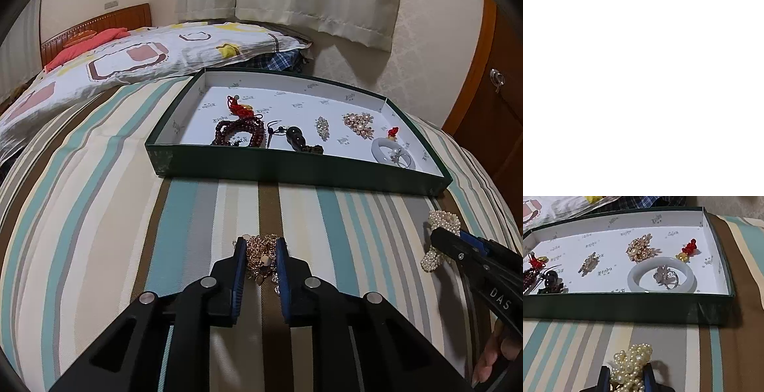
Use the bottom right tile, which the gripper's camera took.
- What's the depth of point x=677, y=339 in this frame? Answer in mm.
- Maybe 159 millimeters.
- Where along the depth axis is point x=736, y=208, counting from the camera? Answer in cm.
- It's roughly 75.8 centimeters from the lens.
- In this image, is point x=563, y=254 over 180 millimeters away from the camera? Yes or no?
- yes
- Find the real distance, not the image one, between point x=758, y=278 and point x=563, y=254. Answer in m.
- Somewhere around 0.279 meters.
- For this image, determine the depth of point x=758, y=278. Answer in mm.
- Point x=758, y=278 sits about 203 millimeters away.
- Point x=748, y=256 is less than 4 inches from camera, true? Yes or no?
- no
